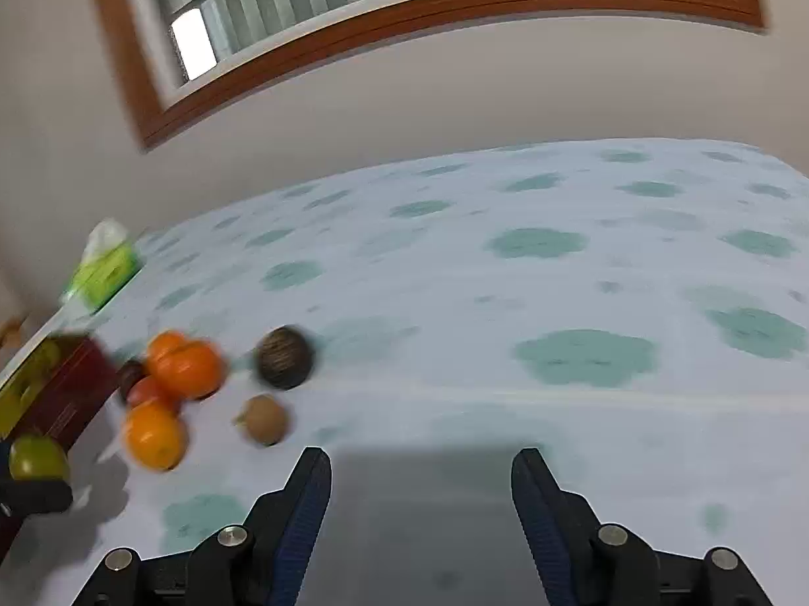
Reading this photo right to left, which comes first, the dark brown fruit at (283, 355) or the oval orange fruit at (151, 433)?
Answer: the dark brown fruit
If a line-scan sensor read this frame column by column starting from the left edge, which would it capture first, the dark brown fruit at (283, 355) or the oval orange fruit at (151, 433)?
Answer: the oval orange fruit
